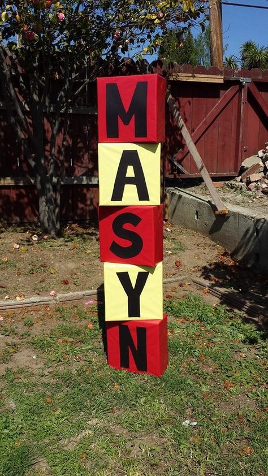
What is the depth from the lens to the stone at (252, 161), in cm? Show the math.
Edge pixels: (241, 166), (258, 157)
True span across the line of sight ≈ 39.4 cm
Span in pixels = √((258 - 241)² + (166 - 157)²) = 19 px
Focal length ≈ 440 px
Depth = focal length · true span / span in pixels = 440 · 39.4 / 19 = 912.4 cm
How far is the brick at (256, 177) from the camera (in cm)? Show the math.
Edge pixels: (248, 179), (263, 173)
True span across the line of sight ≈ 29.6 cm
Span in pixels = √((263 - 248)² + (179 - 173)²) = 16 px
Depth = focal length · true span / span in pixels = 440 · 29.6 / 16 = 814.0 cm
